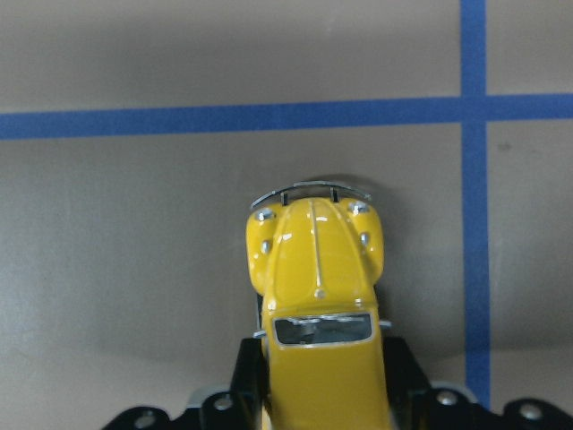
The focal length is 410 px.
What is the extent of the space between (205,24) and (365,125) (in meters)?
0.07

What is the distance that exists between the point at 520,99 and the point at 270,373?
13.9 centimetres

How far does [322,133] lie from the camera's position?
16.2cm

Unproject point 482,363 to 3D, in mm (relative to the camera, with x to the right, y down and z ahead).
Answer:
(78, 61, 169)

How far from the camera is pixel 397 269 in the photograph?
0.544ft

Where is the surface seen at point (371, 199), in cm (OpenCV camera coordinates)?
(3.2, -0.6, 16.3)

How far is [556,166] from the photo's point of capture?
16.4 centimetres

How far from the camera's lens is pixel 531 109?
162mm

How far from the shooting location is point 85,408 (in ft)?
0.55

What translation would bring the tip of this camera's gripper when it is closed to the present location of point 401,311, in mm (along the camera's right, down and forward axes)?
(33, -19, 7)

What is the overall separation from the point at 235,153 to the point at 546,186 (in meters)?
0.12

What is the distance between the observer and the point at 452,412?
10.6 cm

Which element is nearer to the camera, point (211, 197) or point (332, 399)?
point (332, 399)

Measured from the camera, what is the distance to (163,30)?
0.16 m

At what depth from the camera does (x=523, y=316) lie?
0.550 ft

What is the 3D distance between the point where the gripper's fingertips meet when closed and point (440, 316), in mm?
52

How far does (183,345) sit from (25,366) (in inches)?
2.55

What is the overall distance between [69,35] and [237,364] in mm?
138

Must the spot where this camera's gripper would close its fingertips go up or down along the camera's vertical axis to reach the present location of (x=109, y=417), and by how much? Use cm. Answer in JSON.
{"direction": "down", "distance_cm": 2.5}

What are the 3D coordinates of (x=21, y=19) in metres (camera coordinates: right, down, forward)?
(-0.104, -0.075, 0.159)

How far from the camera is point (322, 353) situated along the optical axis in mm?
124

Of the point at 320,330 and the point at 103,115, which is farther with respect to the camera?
the point at 103,115

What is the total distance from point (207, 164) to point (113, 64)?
53 millimetres

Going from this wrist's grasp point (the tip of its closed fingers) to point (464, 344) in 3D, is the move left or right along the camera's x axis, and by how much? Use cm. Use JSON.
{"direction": "right", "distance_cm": 5.9}

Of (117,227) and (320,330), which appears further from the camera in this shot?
(117,227)
